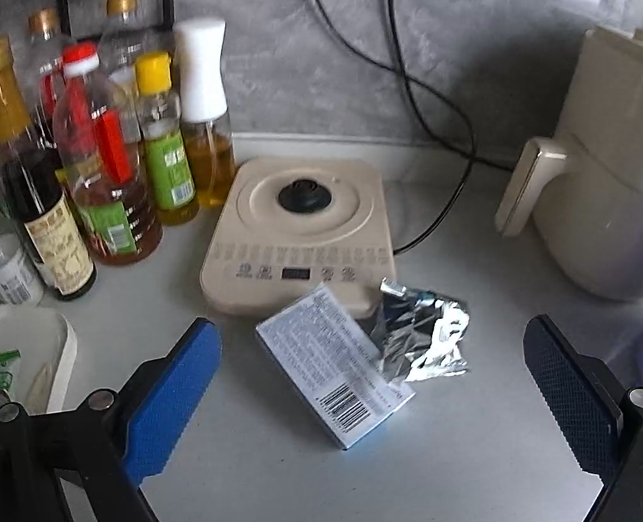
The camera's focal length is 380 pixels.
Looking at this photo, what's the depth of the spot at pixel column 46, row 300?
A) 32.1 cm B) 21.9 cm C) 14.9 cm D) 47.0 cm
A

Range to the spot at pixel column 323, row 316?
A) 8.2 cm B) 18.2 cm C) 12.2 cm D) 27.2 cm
D

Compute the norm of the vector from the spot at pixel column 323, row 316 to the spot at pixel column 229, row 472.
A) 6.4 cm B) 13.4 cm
B

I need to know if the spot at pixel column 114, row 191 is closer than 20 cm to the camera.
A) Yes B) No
B

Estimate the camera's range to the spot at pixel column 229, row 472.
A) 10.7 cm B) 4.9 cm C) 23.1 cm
C

